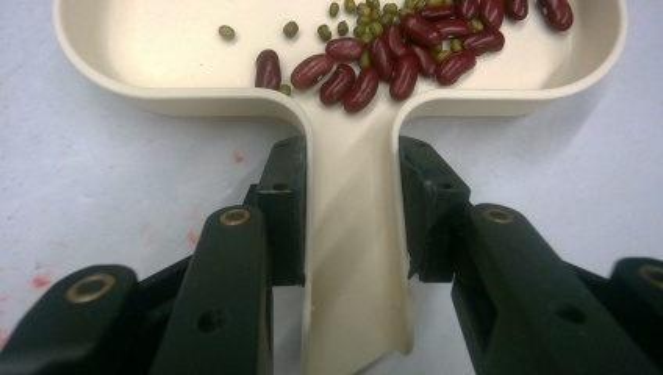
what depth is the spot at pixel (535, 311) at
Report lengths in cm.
It's 4.4 cm away.
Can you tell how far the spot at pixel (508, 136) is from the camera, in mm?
Estimated at 118 mm.
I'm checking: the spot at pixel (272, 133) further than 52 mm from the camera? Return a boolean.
True
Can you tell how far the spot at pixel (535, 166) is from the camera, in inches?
Close to 4.6 in.
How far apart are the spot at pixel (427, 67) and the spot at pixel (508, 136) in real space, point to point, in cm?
It's about 3.9 cm.
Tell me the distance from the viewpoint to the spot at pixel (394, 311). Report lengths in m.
Roughly 0.089 m.
